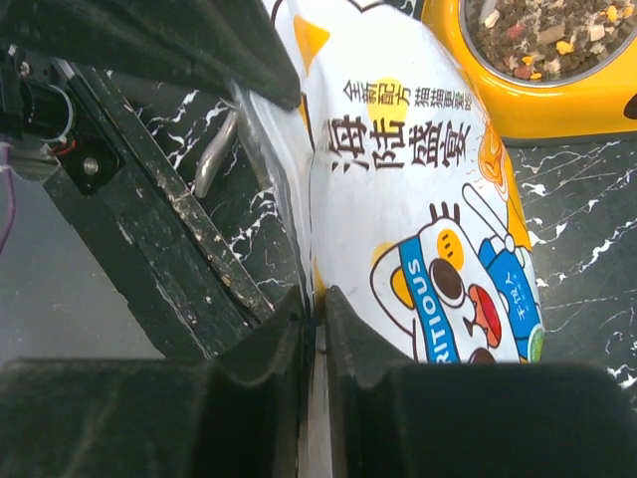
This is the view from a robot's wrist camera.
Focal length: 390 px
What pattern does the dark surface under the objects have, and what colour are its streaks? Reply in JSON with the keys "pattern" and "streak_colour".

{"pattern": "marble-like veins", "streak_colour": "white"}

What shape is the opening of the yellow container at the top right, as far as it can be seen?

Rounded

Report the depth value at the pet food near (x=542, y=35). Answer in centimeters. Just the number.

32.7

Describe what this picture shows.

A dark gripper holds a mostly white bag printed with Chinese text and a cartoon animal, with a yellow bowl of dry food bits behind it on a dark marbled surface.

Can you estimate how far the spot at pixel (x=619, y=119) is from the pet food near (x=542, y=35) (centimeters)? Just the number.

9.7

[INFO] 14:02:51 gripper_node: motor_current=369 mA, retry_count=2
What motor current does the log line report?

369 mA

